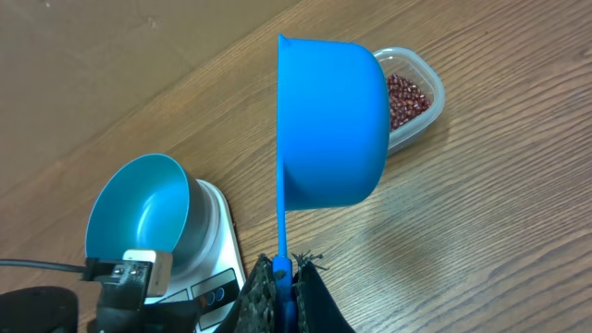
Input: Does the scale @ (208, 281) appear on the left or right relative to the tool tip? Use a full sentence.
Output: In the photo, the scale @ (208, 281) is found to the left of the gripper.
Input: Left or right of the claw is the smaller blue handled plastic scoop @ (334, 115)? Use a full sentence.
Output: Aligning the TCP with the smaller blue handled plastic scoop @ (334, 115) requires a shift to the right.
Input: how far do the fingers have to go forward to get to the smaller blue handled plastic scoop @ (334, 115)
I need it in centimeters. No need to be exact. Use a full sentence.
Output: Along the gripper's pointing direction, the smaller blue handled plastic scoop @ (334, 115) lies ahead of the fingertips by 2 cm.
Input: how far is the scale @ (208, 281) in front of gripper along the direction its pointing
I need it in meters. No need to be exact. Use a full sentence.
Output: In the pointing direction, the distance still to close between the jaws and the scale @ (208, 281) is 0.22 m.
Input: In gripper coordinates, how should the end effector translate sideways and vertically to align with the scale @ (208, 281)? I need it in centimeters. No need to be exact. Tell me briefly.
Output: It's 11 cm left and 23 cm down.
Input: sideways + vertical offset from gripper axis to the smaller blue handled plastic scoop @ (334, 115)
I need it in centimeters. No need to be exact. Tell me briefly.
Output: Move 1 cm right and 5 cm up.
